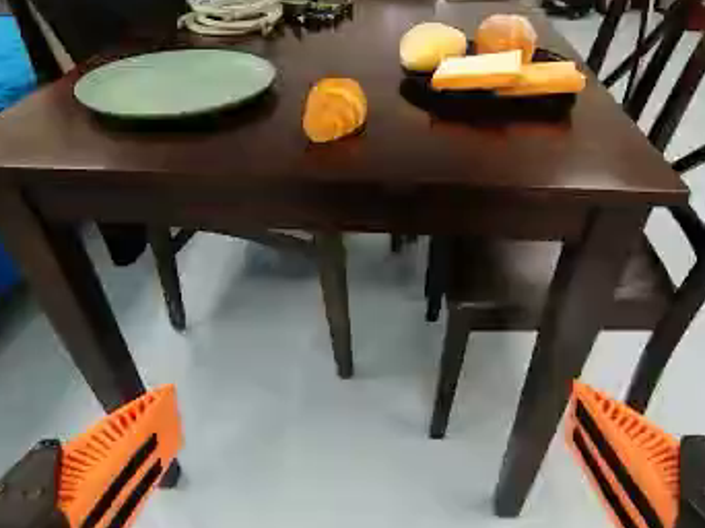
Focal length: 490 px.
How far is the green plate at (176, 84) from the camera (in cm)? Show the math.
Actual span ~ 25.2 cm
Opposite edges: (75, 94), (274, 76)
Span in the image = sqrt((274 - 75)**2 + (94 - 76)**2) = 200 px
Depth = focal length * actual span / span in the image = 490 * 25.2 / 200 = 61.7 cm
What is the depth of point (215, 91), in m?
0.651
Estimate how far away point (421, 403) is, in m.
1.135
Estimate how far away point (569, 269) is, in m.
0.573
